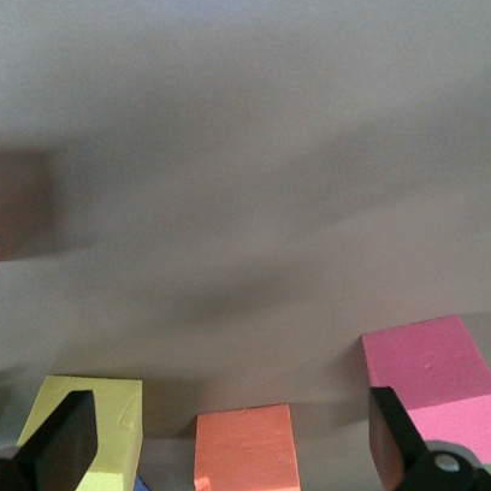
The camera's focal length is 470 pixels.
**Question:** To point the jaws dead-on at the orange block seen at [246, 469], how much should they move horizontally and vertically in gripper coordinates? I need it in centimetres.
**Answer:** 0.1 centimeters right / 9.9 centimeters down

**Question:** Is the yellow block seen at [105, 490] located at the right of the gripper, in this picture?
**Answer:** No

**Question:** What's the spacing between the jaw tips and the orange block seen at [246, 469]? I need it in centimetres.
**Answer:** 14.3 centimeters

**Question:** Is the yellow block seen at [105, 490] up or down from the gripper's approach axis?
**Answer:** Down

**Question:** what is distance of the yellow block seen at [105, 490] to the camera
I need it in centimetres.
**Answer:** 25.0 centimeters

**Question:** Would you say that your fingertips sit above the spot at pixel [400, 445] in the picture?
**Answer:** Yes

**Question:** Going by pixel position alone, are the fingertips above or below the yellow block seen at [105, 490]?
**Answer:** Above

